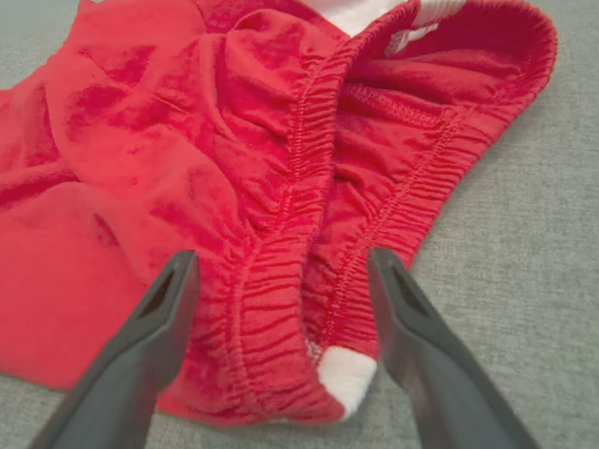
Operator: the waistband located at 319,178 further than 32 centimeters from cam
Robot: no
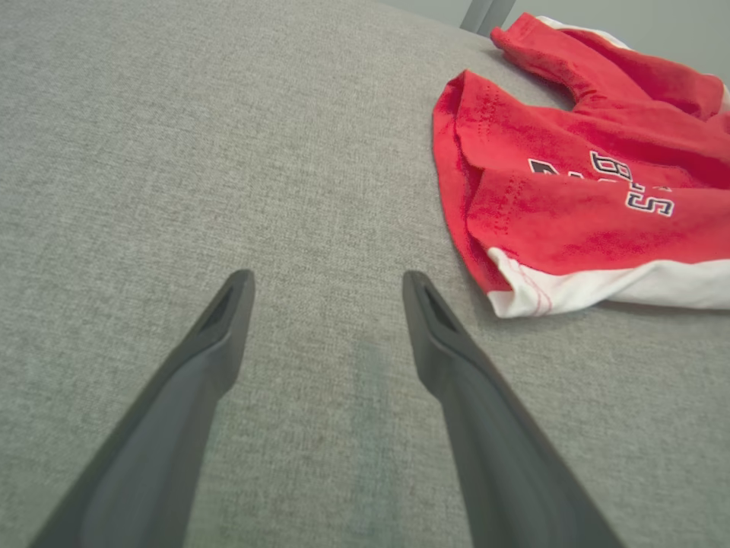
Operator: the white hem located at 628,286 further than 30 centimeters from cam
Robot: no
